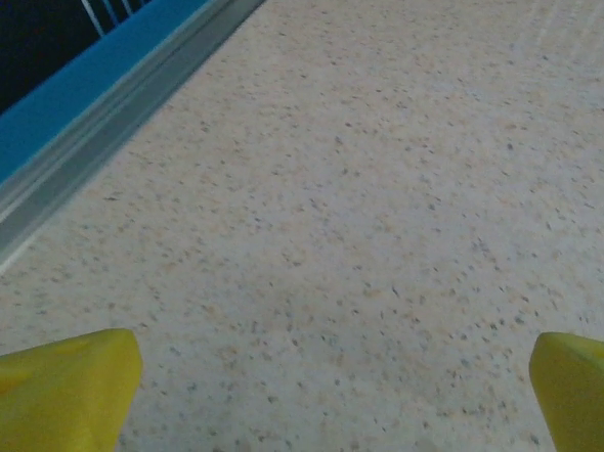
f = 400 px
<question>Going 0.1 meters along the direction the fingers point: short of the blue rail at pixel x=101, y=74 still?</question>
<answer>yes</answer>
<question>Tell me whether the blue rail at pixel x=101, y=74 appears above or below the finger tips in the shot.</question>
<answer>above</answer>
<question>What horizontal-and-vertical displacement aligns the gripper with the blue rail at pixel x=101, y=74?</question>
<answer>0.202 meters to the left, 0.019 meters up</answer>
